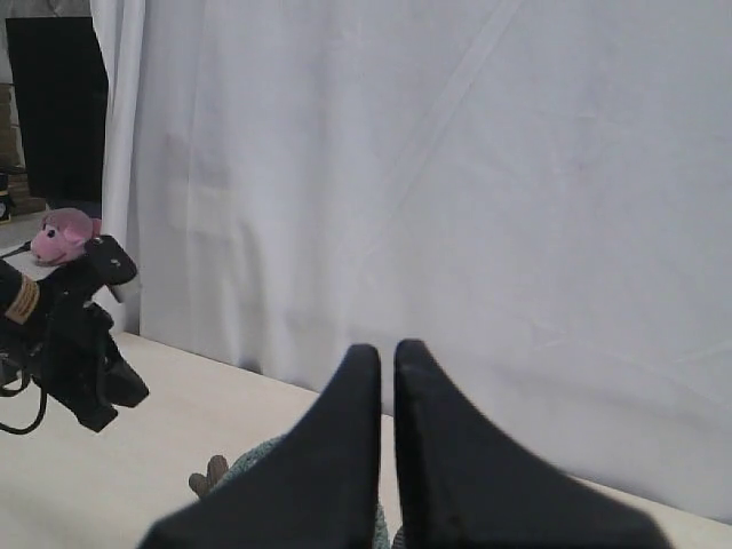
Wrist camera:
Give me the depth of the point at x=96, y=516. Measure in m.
about 0.605 m
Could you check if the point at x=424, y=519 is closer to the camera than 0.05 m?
no
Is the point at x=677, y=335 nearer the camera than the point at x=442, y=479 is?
no
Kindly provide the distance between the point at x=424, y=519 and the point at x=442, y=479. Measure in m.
about 0.008 m
